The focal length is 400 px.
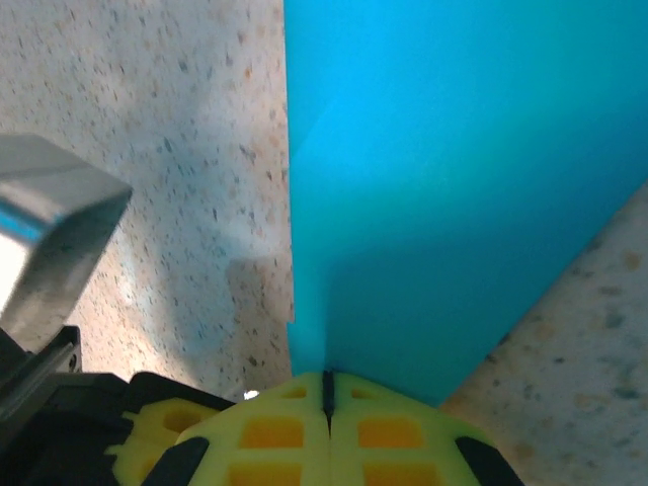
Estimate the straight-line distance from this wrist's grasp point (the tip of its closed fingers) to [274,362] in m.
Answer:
0.031

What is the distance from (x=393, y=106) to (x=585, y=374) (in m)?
0.052

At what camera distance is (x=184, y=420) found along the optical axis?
113mm

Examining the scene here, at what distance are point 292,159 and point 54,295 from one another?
56mm

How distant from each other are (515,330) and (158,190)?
0.121 meters

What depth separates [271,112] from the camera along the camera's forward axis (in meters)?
0.092

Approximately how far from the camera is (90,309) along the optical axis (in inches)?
9.30

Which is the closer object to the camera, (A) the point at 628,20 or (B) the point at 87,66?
(A) the point at 628,20

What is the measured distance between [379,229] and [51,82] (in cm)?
18.9

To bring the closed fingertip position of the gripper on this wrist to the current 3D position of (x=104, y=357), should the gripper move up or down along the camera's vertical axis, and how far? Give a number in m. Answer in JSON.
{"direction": "down", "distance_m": 0.034}

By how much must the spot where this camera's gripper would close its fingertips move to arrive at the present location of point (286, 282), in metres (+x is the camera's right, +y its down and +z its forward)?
(-0.012, -0.025, 0.013)

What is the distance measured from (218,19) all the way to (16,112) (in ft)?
0.673

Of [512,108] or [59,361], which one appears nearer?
[512,108]

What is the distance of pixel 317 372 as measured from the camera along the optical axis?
9.1 cm

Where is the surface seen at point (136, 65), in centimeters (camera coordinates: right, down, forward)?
(-6.1, -5.9, 12.6)

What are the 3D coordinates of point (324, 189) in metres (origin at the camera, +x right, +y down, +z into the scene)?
(0.000, -0.011, 0.078)

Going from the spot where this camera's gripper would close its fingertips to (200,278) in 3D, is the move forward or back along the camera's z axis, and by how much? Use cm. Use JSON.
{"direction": "forward", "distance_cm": 4.3}

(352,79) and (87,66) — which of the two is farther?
(87,66)

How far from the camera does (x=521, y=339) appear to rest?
2.65 inches

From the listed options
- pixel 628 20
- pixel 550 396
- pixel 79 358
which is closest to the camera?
pixel 628 20

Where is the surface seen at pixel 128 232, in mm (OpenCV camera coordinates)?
(-84, -6, 167)

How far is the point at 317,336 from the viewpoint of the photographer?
9.0 cm

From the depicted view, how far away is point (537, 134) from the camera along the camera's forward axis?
51 mm

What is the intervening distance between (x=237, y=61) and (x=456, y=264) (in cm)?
7.1

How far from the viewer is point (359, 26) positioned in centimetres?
6.5

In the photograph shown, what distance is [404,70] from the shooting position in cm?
6.1

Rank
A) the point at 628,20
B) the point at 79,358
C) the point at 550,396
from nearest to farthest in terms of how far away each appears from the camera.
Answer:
the point at 628,20
the point at 550,396
the point at 79,358
